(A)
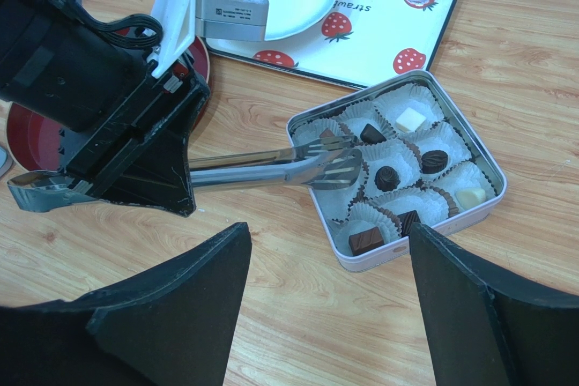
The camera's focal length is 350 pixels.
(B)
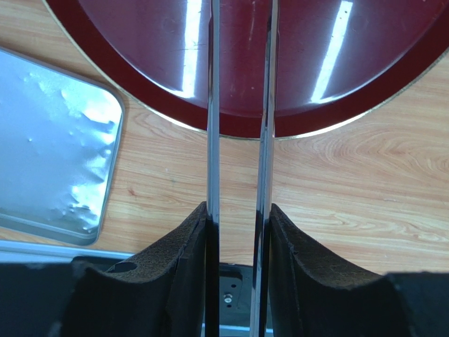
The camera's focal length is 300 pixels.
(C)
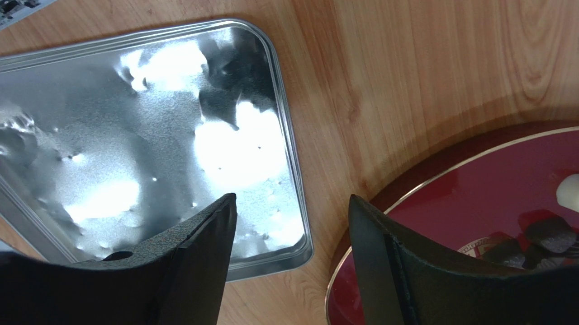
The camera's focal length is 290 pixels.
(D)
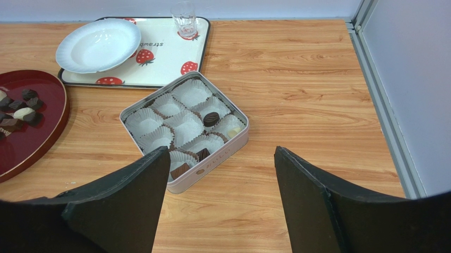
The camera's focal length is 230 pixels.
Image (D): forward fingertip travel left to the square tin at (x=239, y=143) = 0.16 meters.
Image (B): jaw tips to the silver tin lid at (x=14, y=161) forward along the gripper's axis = 0.10 meters.
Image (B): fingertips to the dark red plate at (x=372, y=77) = 0.17 meters.
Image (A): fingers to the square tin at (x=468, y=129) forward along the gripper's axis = 0.21 meters.
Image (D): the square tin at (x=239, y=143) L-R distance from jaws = Right by 0.03 meters.
